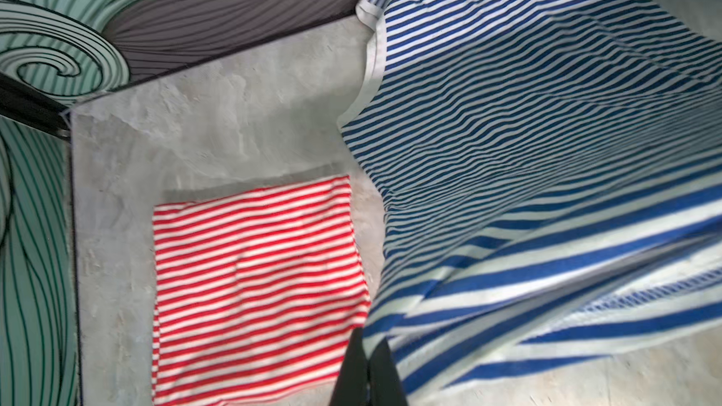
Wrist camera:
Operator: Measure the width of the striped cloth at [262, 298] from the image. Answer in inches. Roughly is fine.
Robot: 8 in
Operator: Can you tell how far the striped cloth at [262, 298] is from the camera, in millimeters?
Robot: 270 mm
